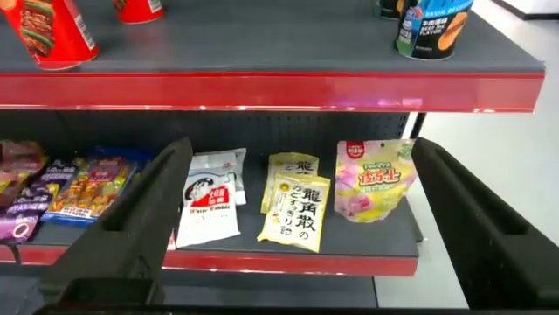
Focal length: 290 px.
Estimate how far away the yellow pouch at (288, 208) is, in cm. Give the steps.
True size ≈ 12.2 cm
Opposite edges: (270, 205), (324, 215)
Apparent size = √((324 - 270)² + (215 - 205)²) = 55 px
Depth = focal length × true size / apparent size = 290 × 12.2 / 55 = 64.3 cm
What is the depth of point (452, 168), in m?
0.104
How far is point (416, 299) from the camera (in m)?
1.017
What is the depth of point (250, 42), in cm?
35.7
